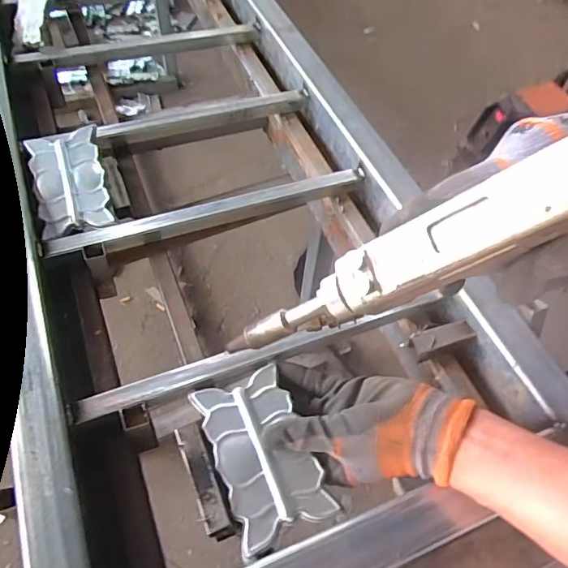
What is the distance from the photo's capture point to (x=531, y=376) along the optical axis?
424 millimetres

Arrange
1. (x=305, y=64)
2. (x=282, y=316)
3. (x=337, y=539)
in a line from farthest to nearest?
(x=305, y=64) > (x=337, y=539) > (x=282, y=316)

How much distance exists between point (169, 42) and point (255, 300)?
0.873 m

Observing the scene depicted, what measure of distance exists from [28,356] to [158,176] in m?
1.289

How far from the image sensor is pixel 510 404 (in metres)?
0.449

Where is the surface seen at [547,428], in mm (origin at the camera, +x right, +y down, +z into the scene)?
(218, 120, 407)

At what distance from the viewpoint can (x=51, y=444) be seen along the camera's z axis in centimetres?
36.7

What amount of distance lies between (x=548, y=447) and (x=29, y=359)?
399 mm

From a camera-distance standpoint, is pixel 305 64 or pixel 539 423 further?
pixel 305 64

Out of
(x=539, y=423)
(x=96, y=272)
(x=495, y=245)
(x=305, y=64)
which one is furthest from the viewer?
(x=305, y=64)

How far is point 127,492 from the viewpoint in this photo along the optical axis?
1.343 ft

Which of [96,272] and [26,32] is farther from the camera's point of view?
[26,32]

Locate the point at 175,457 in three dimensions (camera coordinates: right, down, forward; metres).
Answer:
(-0.266, 0.426, 1.206)

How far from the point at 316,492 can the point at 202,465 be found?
3.58 inches

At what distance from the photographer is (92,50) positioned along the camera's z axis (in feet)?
2.284

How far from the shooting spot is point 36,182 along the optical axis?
542 mm

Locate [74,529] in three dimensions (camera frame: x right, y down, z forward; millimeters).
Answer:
(-141, 165, 331)

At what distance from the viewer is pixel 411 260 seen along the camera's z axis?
24.8 centimetres

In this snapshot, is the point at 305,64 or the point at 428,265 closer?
the point at 428,265

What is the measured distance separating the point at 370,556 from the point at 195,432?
0.158 metres

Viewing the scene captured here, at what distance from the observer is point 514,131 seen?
26.3 centimetres

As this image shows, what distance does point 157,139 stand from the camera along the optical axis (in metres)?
0.643

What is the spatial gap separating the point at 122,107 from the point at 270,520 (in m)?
1.963
